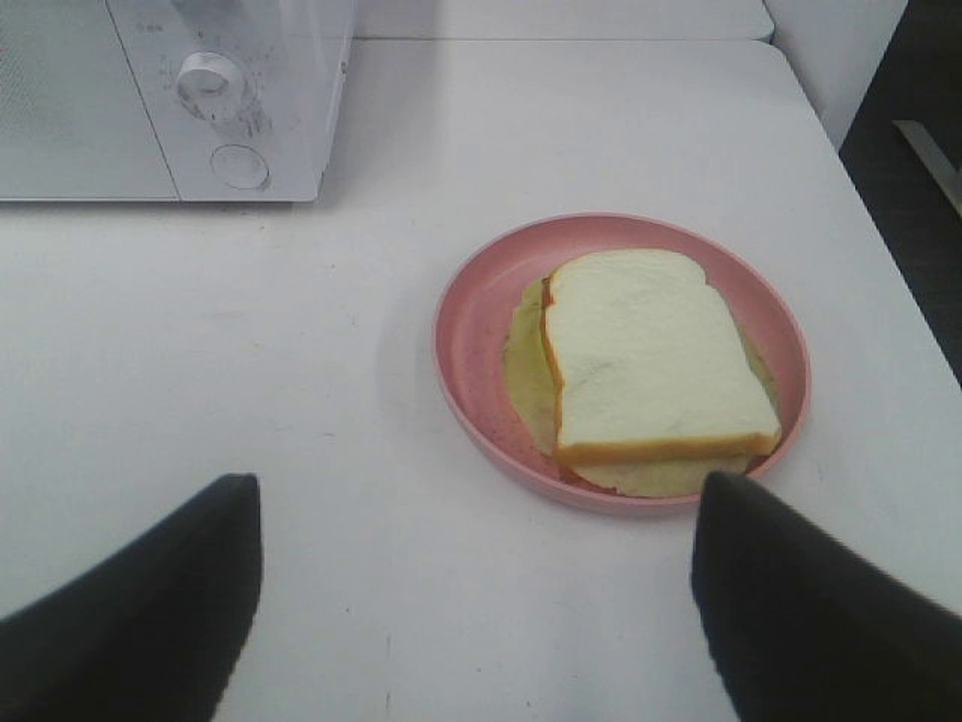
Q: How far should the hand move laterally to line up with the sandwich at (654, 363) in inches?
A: right by 3.7 inches
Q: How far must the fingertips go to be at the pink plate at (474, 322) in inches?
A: ~13.0 inches
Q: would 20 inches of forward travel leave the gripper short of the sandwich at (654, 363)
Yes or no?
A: no
